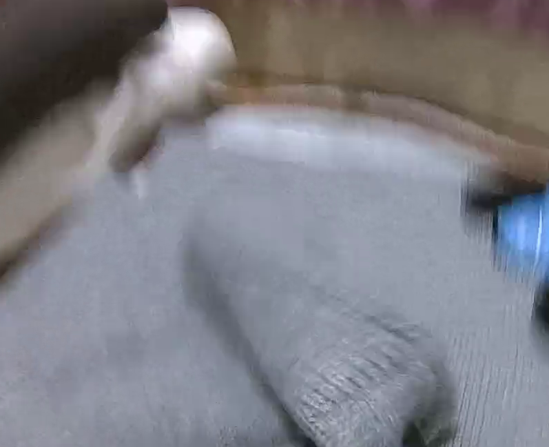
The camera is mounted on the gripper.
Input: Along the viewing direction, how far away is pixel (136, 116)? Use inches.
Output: It's 13.8 in away.
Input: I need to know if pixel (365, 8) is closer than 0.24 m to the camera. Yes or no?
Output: no
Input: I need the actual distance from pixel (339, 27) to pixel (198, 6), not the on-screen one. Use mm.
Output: Around 143 mm.
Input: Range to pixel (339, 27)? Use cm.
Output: The depth is 40.4 cm.
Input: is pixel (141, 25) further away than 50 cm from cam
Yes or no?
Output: no
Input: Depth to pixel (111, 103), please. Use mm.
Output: That's 340 mm.
